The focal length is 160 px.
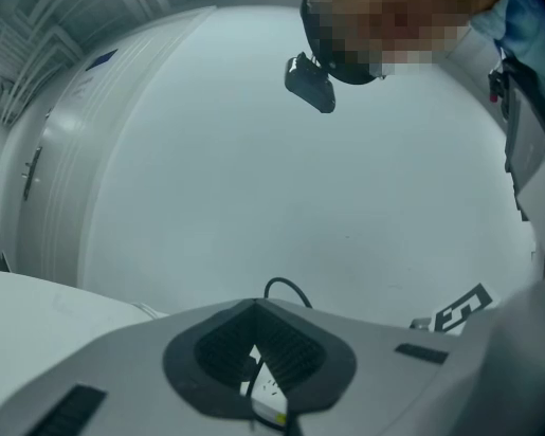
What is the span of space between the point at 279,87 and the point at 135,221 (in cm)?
49.5

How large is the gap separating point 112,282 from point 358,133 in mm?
732

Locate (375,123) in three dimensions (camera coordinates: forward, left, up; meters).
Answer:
(0.352, -0.272, 0.245)

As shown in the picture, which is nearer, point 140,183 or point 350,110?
point 140,183

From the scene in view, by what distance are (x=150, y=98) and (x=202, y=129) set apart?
9.80 inches

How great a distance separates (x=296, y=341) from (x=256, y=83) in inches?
19.94

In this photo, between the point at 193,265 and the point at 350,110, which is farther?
the point at 350,110

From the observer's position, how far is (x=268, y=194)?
32.1 cm

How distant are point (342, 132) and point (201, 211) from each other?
1.203 ft

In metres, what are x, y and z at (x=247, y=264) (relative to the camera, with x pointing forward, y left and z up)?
(0.307, 0.050, -0.092)

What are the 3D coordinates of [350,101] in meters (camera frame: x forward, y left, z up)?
(0.356, -0.214, 0.309)

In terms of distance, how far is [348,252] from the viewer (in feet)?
1.037

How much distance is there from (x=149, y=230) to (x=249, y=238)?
0.234m

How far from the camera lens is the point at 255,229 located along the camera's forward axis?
12.35 inches

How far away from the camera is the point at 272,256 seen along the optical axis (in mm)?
310

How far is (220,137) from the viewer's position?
330 millimetres

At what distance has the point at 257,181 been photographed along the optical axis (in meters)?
0.323

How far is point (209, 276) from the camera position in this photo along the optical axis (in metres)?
0.300

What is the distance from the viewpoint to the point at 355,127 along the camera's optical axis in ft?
1.139

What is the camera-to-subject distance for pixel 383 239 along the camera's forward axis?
32.2cm

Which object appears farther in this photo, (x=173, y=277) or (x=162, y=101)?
(x=162, y=101)
